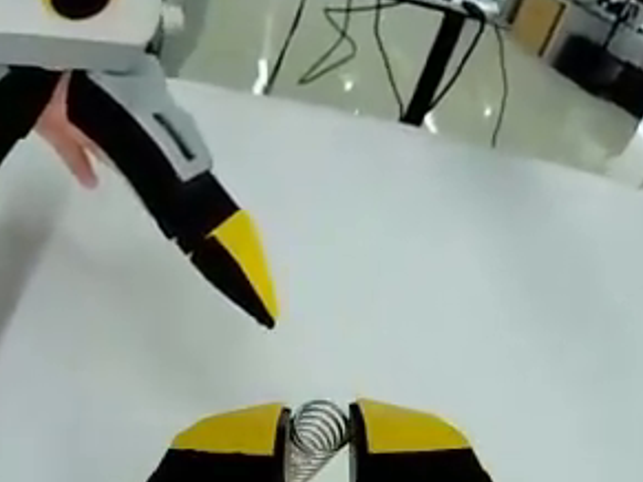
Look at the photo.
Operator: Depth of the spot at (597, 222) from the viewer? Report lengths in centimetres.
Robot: 47.4cm
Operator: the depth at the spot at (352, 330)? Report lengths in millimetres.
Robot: 278mm
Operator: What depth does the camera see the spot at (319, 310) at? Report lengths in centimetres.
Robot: 28.3cm
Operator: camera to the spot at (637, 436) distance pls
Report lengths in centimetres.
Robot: 26.2cm
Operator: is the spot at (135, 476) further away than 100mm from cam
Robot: yes
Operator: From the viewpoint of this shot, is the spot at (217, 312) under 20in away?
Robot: yes
